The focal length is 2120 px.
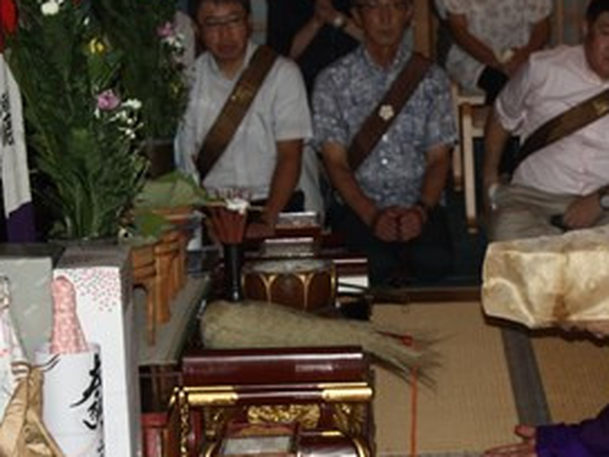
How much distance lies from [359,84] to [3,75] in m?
2.95

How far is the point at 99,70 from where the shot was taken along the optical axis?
11.9 feet

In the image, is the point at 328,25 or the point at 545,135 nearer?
the point at 545,135

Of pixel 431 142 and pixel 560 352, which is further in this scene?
pixel 431 142

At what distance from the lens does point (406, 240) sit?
6.35m

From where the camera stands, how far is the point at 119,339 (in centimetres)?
307

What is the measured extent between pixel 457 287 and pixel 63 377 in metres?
3.19

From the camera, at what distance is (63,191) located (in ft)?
11.9

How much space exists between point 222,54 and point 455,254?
1.17 metres

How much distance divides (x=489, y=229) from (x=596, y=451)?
226 centimetres

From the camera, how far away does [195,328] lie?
4.18 meters

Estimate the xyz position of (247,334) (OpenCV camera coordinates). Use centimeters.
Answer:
(-11, 21, 412)

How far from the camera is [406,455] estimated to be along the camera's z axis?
444 cm

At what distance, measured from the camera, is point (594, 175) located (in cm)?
625

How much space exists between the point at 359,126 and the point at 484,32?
5.29 feet

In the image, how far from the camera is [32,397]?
2.75m

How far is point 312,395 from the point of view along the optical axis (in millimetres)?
3795

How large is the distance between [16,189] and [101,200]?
0.15 metres

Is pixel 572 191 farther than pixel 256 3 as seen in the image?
No

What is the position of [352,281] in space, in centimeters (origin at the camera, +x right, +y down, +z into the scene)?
(11, 12, 478)

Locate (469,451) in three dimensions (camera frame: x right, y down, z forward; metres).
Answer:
(0.34, 0.47, 4.44)

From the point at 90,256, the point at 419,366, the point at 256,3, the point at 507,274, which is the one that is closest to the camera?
the point at 90,256

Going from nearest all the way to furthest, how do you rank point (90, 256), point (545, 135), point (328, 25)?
point (90, 256) < point (545, 135) < point (328, 25)
